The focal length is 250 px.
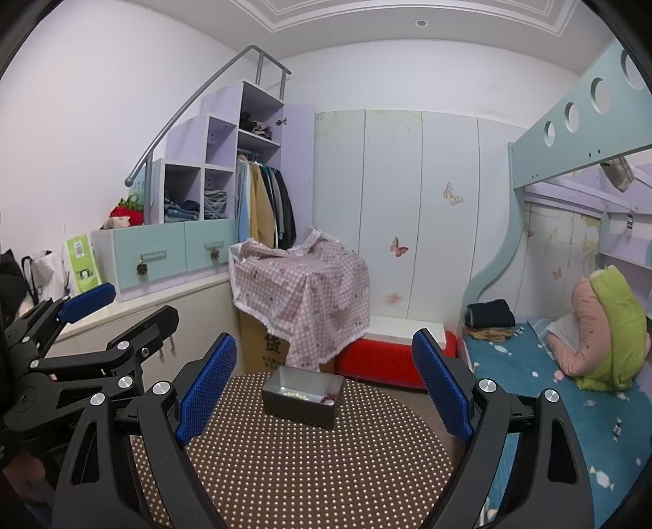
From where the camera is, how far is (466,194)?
1398mm

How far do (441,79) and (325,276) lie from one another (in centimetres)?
164.6

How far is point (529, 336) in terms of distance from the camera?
118.3cm

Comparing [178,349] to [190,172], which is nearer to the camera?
[178,349]

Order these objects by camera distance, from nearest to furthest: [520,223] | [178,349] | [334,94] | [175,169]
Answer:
[178,349] < [175,169] < [520,223] < [334,94]

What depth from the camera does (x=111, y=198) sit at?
925 mm

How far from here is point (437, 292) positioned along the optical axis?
1.604 m

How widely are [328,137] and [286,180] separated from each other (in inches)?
17.84

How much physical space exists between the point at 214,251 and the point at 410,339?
1233 mm

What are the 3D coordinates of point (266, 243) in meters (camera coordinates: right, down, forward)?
(-0.335, -0.171, 1.508)

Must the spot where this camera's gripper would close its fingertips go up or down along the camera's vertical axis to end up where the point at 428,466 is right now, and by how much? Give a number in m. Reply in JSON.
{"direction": "down", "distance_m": 0.291}

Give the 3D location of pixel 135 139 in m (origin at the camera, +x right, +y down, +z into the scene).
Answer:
(-1.038, -0.737, 0.976)

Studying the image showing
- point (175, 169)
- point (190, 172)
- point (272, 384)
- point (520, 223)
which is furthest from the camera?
point (520, 223)

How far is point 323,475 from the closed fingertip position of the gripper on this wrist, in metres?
0.337

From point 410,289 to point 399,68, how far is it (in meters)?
1.676

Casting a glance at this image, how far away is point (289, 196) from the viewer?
1785 mm

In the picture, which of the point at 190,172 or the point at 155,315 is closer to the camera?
the point at 155,315

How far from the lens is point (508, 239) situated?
131.3 centimetres

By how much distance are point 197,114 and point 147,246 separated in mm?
1111

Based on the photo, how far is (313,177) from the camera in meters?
1.780

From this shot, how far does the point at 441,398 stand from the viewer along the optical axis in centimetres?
8.3

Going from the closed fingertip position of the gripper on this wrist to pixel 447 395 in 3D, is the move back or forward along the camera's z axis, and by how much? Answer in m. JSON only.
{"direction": "back", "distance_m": 0.051}

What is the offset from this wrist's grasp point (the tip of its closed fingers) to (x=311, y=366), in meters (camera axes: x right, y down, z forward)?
(-0.044, 0.396, 0.973)

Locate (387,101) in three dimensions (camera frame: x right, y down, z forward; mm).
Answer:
(474, -1227, 1468)

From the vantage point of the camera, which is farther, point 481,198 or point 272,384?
point 481,198

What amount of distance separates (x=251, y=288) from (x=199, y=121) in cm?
97.3

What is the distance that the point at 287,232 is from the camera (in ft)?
5.620
